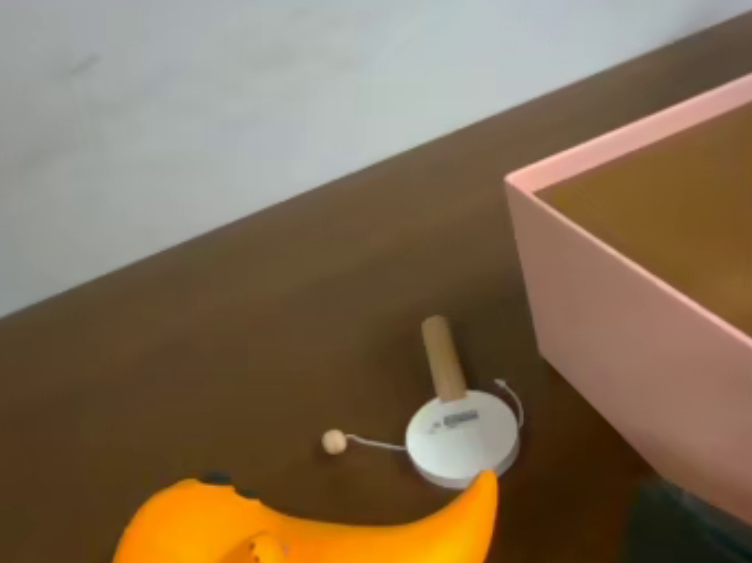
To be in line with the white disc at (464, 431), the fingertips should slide 0.080 m right.
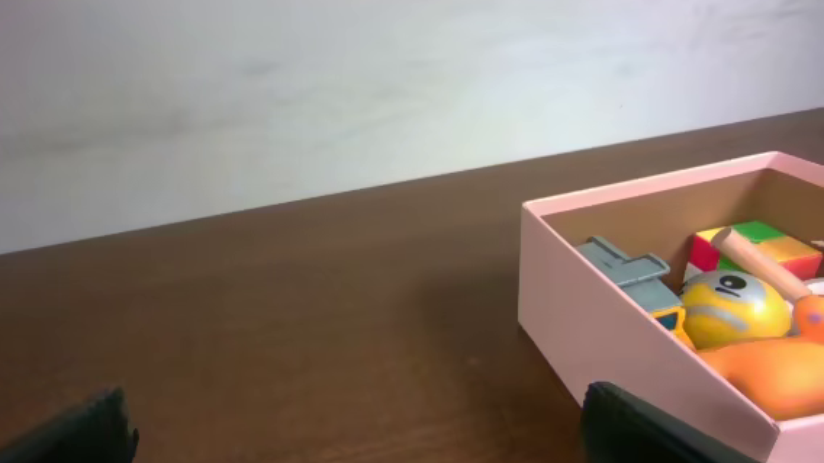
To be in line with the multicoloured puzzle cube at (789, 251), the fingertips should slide 0.282 m right.
